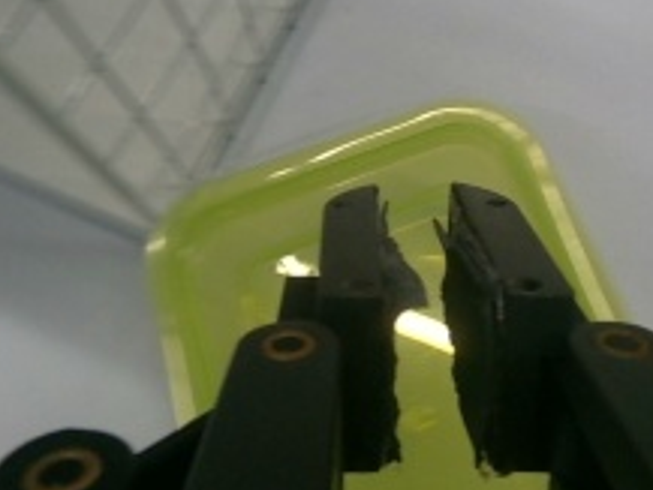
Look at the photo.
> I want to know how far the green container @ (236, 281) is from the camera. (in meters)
0.219
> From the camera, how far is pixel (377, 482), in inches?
7.9
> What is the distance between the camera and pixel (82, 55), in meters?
0.244
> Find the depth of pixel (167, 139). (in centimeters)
22.9
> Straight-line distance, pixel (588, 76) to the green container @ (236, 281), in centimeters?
14.7
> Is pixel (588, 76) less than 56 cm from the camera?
yes
